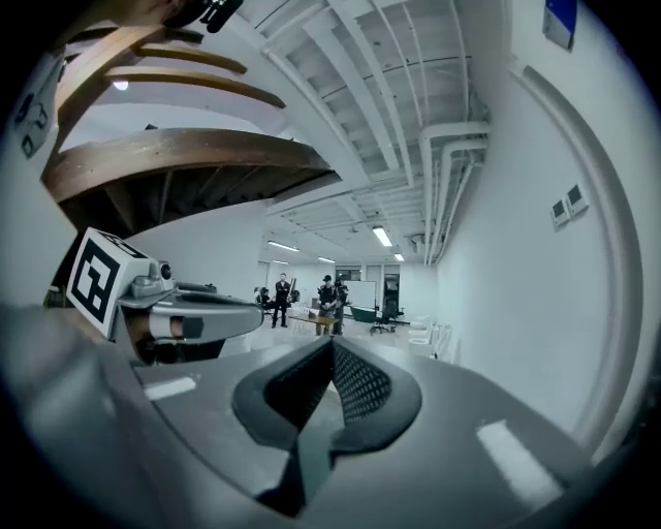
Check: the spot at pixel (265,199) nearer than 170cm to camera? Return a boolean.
false

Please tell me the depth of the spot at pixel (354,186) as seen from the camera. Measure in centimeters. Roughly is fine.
167cm

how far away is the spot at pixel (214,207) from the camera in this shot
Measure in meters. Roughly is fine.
1.44m

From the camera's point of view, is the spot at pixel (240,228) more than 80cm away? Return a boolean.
true

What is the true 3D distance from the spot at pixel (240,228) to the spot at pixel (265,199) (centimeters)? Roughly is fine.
65cm

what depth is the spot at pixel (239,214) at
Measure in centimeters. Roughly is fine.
182cm

